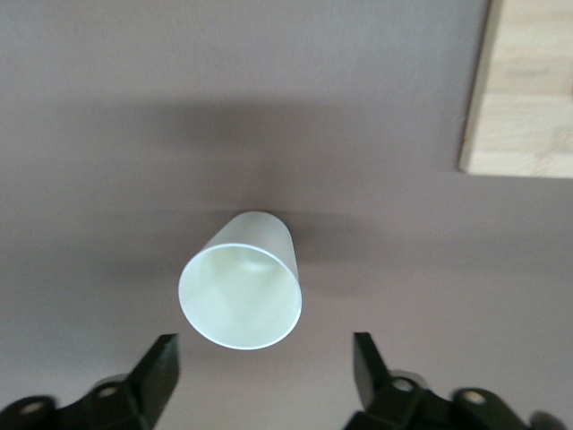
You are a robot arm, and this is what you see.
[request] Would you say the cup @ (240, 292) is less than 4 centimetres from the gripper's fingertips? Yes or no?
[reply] no
